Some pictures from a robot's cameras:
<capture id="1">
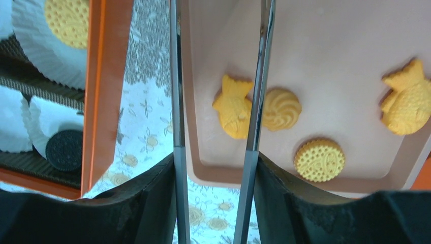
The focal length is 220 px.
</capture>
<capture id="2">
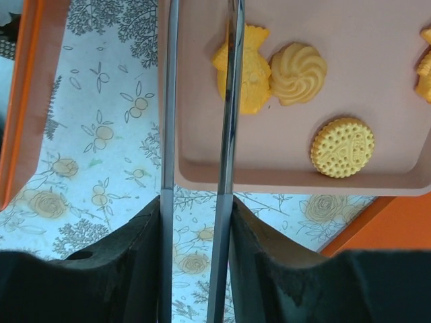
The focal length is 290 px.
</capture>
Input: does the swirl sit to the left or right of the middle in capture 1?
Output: right
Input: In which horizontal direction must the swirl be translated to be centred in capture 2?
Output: left
